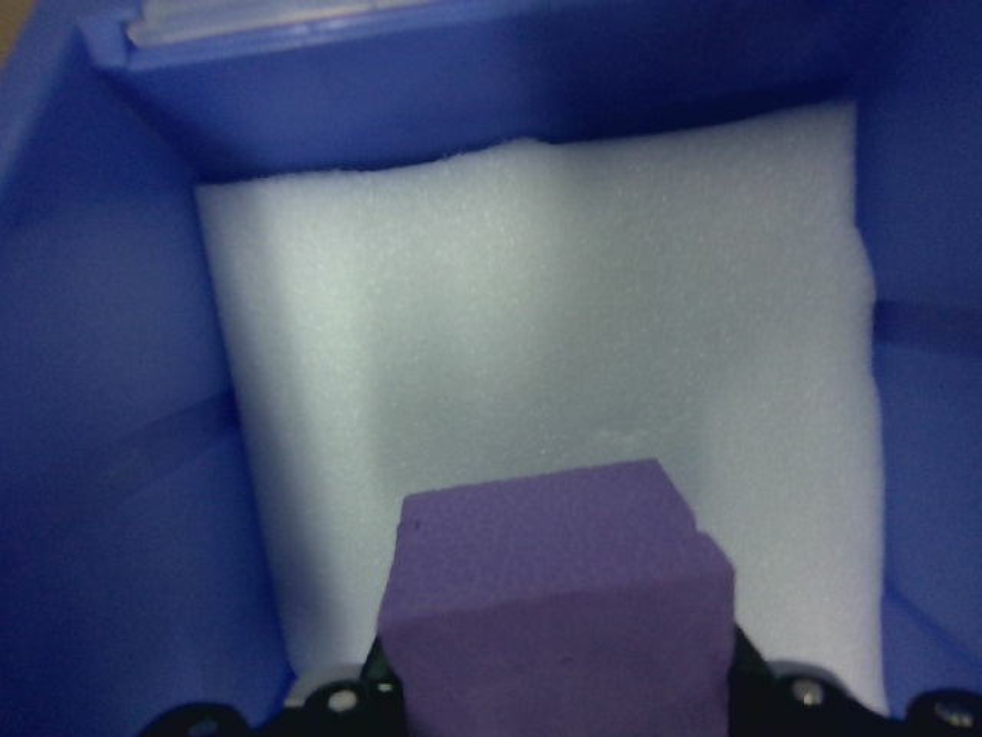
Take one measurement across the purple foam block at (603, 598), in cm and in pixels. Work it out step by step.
Real span ≈ 5.5 cm
Opposite edges: (384, 598), (732, 598)
Span in pixels = 732 - 384 = 348 px
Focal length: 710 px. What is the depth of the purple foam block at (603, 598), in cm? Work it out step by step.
Distance from the camera = focal length · real span / span in pixels = 710 · 5.5 / 348 = 11.2 cm
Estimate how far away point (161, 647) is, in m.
0.152
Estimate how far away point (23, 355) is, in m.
0.121
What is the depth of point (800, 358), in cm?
18.8
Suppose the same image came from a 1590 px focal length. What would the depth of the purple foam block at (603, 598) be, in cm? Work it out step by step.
Distance from the camera = focal length · real span / span in pixels = 1590 · 5.5 / 348 = 25.1 cm
